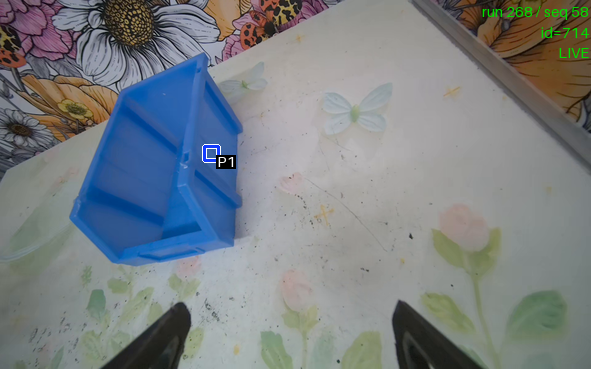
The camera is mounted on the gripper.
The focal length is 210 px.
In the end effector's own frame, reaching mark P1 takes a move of 9.7 cm left, 1.2 cm up and 19.7 cm forward.
